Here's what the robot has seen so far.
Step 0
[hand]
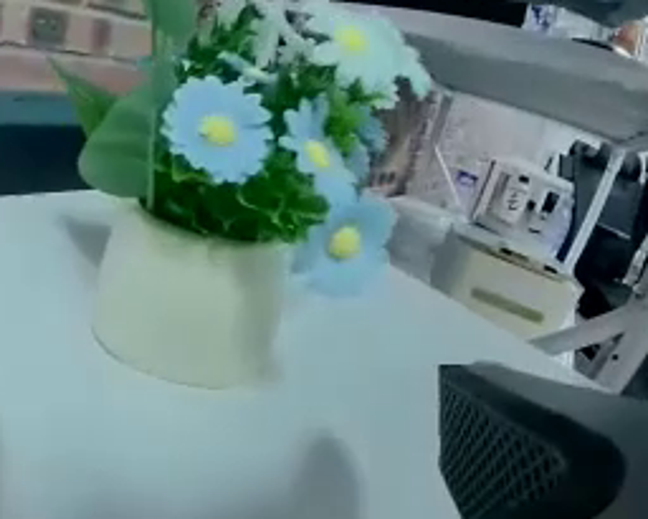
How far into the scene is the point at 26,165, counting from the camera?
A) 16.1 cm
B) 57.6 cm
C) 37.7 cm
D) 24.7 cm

D

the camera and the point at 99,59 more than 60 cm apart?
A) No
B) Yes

A

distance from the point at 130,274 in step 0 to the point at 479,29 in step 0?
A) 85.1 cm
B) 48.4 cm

B

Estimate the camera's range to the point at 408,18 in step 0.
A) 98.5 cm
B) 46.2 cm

B

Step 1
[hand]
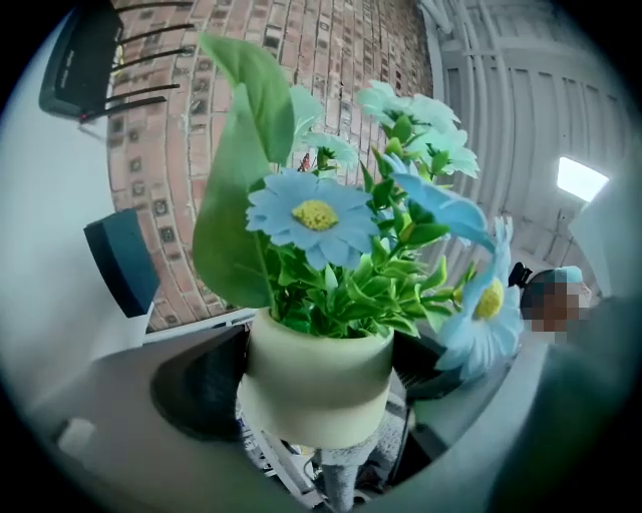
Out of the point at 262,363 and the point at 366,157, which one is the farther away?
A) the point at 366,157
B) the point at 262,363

A

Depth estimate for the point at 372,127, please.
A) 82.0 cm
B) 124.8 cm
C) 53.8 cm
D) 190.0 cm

C

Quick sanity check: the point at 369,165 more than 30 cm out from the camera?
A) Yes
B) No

A

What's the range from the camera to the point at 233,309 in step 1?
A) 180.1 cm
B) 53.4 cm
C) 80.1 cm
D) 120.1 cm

B

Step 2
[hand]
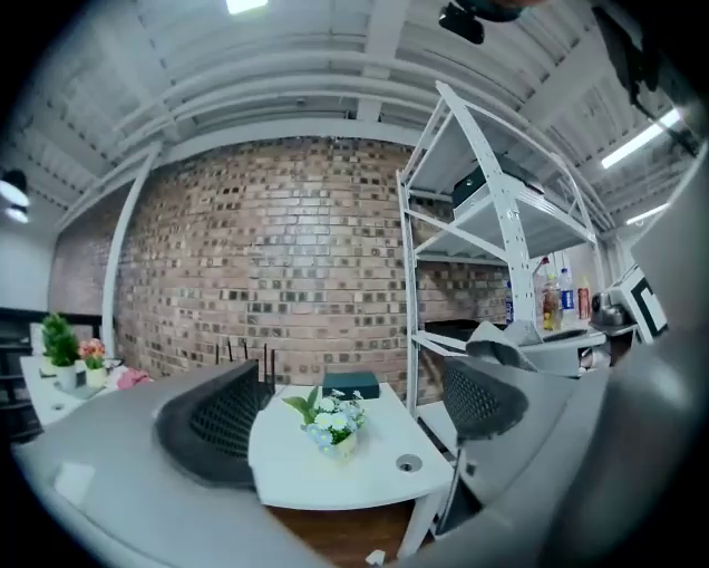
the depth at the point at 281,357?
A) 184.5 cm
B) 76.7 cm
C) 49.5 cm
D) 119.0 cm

B

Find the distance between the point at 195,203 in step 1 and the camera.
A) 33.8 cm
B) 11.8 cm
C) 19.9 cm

A

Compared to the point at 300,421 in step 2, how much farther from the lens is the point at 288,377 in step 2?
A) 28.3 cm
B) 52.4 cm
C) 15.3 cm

A

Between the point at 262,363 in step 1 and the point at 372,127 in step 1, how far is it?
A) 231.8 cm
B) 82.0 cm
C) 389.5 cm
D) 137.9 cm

B

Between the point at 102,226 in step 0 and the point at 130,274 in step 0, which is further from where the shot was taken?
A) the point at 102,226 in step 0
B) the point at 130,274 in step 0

A

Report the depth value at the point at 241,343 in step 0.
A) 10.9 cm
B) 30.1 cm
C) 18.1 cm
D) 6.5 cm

C

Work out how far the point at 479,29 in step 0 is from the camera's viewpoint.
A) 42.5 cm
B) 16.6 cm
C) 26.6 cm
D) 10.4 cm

A

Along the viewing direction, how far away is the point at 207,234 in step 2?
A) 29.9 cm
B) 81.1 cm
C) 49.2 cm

B

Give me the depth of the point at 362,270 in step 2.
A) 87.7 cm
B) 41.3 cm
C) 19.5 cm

A

